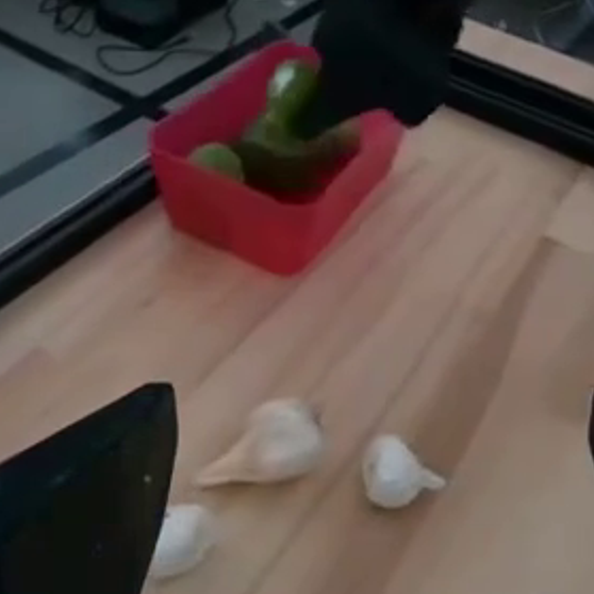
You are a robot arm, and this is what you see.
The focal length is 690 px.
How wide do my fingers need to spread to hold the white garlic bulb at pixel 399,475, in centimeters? 3.2 centimeters.
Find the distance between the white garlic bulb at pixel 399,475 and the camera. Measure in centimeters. 33.9 centimeters.
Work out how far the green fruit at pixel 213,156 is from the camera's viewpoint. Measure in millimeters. 450 millimeters.
